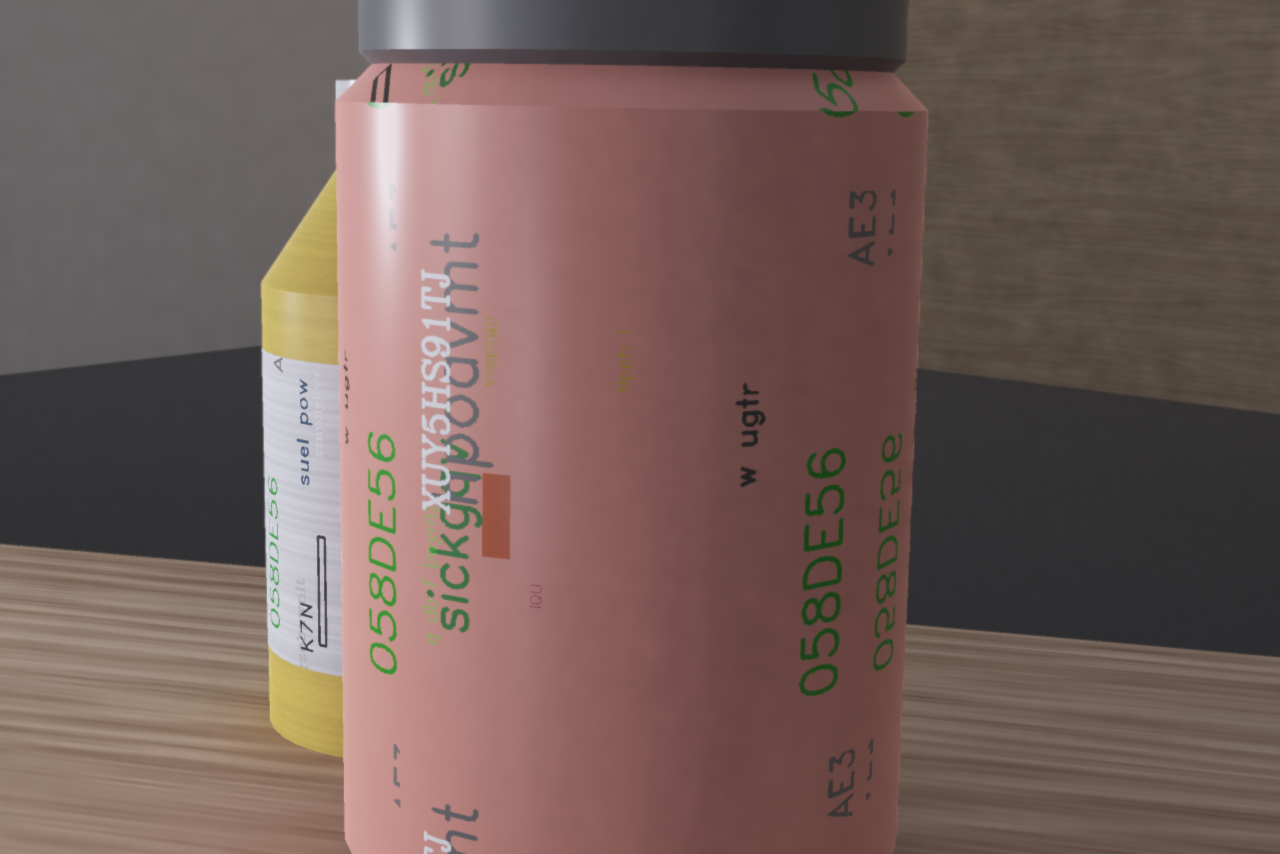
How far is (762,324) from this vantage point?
0.24 m

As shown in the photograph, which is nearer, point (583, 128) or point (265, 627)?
point (583, 128)

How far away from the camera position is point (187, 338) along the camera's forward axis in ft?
11.64

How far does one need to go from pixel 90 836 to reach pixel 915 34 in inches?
129.89

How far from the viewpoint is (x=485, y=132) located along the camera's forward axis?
232 millimetres

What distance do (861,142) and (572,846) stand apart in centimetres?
10.0

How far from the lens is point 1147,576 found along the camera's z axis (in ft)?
6.59

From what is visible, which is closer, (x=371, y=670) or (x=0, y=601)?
(x=371, y=670)

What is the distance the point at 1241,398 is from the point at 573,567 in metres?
3.05

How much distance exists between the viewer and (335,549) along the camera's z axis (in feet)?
1.06

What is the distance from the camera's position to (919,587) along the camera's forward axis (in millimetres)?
1949

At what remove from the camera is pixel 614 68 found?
0.760ft

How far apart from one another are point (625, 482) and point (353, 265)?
0.167 feet

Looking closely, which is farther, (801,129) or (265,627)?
(265,627)

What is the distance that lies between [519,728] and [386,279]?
6.2 centimetres

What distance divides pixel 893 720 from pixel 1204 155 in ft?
9.90

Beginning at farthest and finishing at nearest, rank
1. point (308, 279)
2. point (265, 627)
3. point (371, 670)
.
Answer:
point (265, 627) → point (308, 279) → point (371, 670)

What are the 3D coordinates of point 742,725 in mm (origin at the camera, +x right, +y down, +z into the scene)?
(14, 40, 245)

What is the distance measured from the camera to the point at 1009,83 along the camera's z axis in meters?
3.32

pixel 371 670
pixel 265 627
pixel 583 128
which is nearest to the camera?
pixel 583 128

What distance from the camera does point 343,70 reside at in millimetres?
3751

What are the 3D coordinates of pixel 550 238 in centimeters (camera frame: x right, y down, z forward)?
(-1.1, -2.4, 23.2)

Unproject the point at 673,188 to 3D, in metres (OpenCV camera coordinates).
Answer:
(0.004, -0.030, 0.230)
